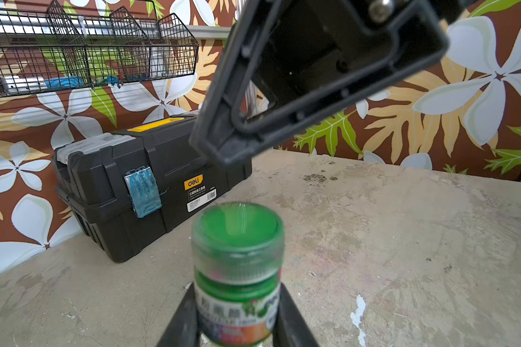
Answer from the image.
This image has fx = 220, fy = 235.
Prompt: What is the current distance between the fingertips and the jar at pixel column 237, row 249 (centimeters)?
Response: 4.2 centimeters

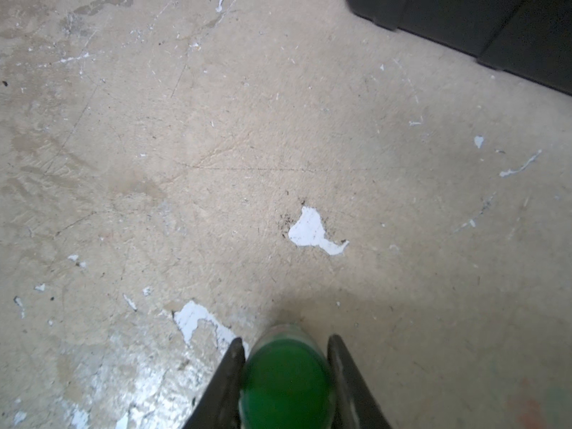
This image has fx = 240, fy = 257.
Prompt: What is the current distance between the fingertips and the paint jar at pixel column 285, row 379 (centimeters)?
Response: 1.8 centimeters

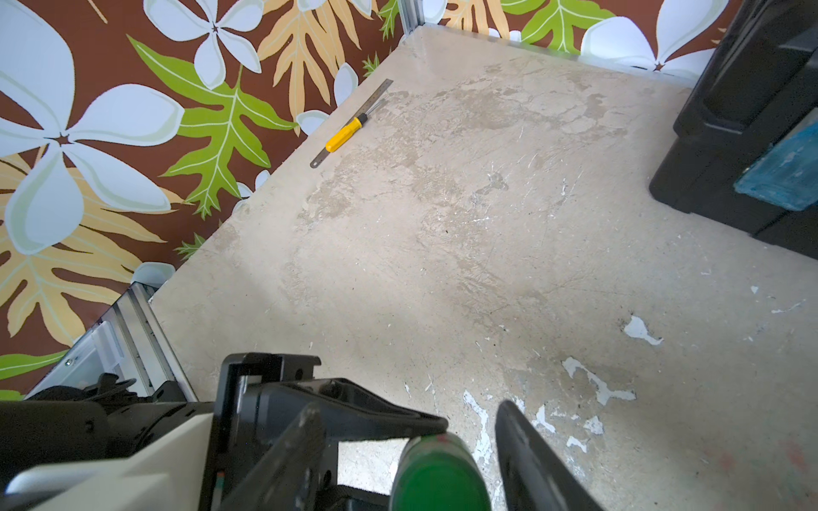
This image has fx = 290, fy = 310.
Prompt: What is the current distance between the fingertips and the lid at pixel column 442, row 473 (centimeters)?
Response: 1.9 centimeters

